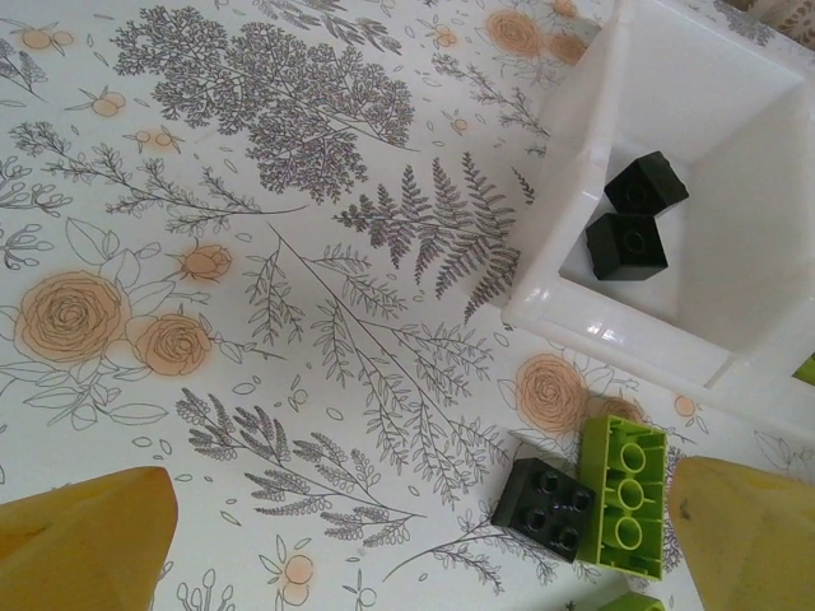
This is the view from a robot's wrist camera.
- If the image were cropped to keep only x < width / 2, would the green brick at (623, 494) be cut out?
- Yes
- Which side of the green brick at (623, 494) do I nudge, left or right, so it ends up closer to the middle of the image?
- Right
